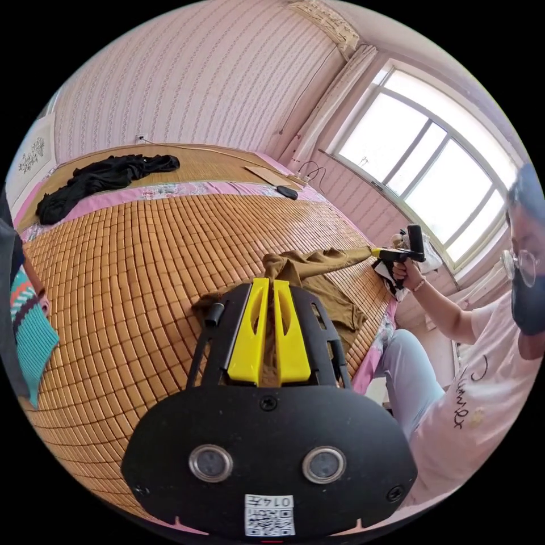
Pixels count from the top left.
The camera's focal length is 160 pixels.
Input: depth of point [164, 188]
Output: approximately 0.53 meters
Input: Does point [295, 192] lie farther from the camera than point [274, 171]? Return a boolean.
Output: false
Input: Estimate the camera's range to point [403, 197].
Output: approximately 1.36 meters
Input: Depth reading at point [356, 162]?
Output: approximately 1.59 meters
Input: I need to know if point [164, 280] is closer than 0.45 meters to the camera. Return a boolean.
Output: true
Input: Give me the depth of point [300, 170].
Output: approximately 1.85 meters
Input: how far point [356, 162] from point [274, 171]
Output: approximately 1.22 meters
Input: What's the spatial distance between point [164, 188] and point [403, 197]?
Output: approximately 2.21 meters
